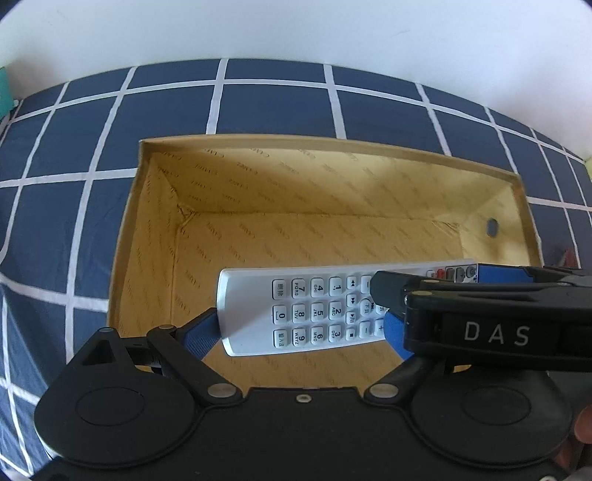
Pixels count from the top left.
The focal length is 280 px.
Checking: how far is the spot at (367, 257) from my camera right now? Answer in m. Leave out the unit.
0.258

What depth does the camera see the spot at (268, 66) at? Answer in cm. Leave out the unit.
33.6

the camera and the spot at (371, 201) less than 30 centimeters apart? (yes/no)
yes

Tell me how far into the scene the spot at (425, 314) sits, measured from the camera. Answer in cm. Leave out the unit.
7.7

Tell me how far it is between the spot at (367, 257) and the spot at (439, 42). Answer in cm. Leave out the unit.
34.6

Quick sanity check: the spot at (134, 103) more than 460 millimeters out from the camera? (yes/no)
no

